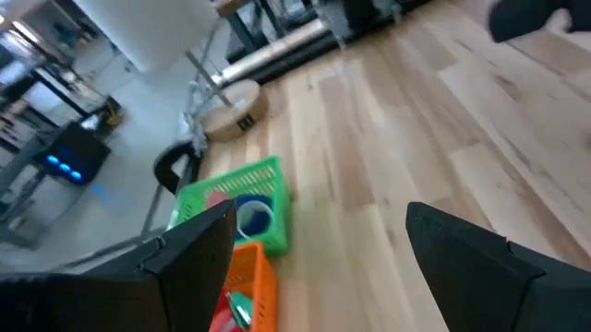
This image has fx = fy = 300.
* **closest to lens, the spot at pixel (303, 300) or the spot at pixel (519, 24):** spot at pixel (519, 24)
* **closest to lens, the spot at pixel (289, 303) or the spot at pixel (127, 103):** spot at pixel (289, 303)
* **closest to lens, the spot at pixel (245, 77) or the spot at pixel (389, 246):** spot at pixel (389, 246)
